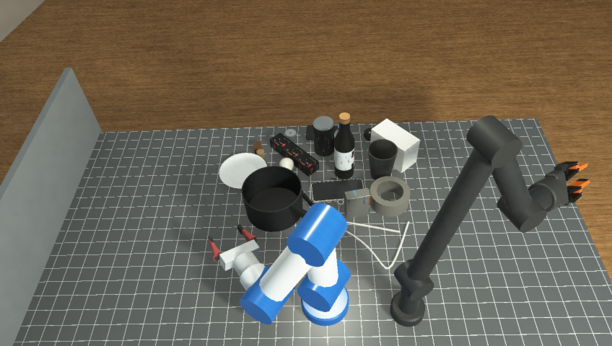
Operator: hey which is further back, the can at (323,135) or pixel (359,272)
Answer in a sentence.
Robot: The more distant is the can at (323,135).
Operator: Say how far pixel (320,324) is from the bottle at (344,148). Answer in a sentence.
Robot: The distance is about 50 centimeters.
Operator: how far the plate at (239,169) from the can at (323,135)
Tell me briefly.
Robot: Around 29 centimeters, point to point.
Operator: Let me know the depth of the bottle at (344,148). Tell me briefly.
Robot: Depth: 143 centimeters.
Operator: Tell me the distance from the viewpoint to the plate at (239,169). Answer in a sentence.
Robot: The camera is 157 centimeters from the plate at (239,169).
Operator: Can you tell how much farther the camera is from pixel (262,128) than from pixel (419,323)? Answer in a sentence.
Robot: Depth difference is 49 centimeters.
